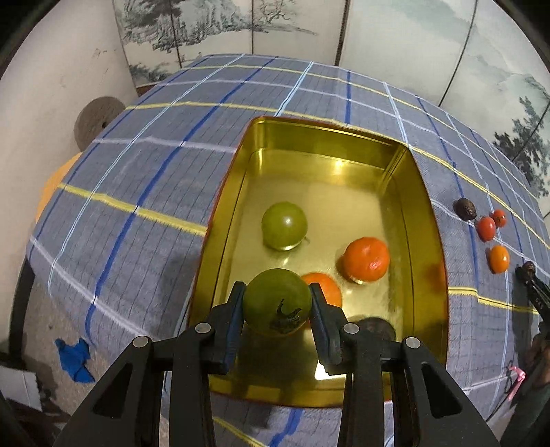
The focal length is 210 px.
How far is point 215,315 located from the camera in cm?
8.5

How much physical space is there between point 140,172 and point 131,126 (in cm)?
15.3

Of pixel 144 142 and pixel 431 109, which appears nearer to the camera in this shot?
pixel 144 142

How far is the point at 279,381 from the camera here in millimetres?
129

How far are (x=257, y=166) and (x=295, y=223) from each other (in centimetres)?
9.7

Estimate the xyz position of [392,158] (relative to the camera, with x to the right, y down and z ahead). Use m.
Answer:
(0.137, -0.086, 0.209)

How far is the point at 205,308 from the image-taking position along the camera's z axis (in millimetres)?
133

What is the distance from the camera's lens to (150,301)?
0.15 meters

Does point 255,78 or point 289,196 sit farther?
point 255,78

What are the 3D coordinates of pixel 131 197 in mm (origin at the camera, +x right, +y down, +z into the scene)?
(-167, -40, 201)

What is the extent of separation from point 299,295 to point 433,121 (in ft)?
1.68

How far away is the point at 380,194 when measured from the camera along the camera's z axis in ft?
0.70

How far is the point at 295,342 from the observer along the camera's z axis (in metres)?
0.14

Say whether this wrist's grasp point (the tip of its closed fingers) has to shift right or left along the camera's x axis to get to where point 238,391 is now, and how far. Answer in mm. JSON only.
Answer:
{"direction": "left", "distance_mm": 21}

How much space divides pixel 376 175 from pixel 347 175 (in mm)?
40

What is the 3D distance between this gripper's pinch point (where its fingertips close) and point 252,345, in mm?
54

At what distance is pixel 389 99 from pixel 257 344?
51.2 cm

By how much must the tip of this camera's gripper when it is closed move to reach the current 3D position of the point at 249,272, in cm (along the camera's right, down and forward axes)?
(-2.1, -0.3, 3.8)

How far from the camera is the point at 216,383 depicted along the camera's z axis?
0.10 metres

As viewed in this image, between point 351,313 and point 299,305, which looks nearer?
point 299,305

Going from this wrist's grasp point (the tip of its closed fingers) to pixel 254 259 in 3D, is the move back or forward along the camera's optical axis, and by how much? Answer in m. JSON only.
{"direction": "forward", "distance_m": 0.043}

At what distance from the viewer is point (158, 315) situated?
14.7cm

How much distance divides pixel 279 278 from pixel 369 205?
0.492ft

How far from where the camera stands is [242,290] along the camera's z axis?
0.347 ft

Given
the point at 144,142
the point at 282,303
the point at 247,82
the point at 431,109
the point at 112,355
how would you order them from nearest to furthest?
1. the point at 282,303
2. the point at 112,355
3. the point at 144,142
4. the point at 247,82
5. the point at 431,109

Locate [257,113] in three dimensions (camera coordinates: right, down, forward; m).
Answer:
(-0.026, -0.176, 0.278)

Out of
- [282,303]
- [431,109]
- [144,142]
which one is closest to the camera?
[282,303]
